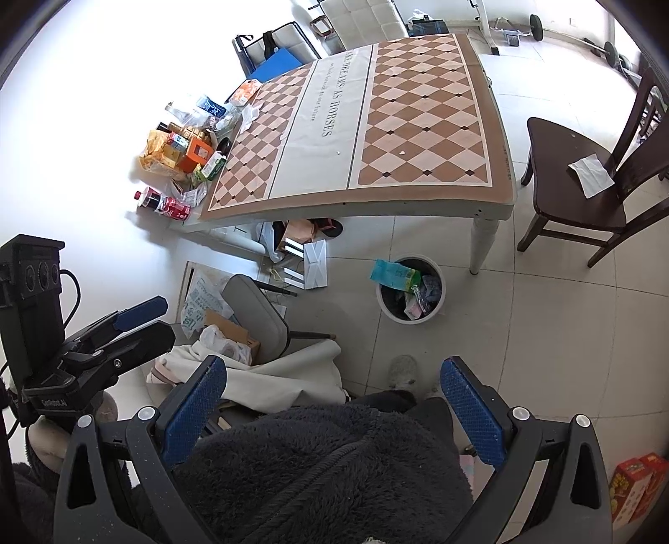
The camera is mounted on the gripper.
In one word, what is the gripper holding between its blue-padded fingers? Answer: nothing
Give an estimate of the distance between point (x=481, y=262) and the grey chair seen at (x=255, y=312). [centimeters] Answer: Approximately 86.9 centimetres.
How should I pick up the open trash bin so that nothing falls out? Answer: hold the rim and keep it upright
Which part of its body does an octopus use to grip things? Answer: the suckers on its arms
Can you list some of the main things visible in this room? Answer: table, chairs, trash bin, bottles, barbell
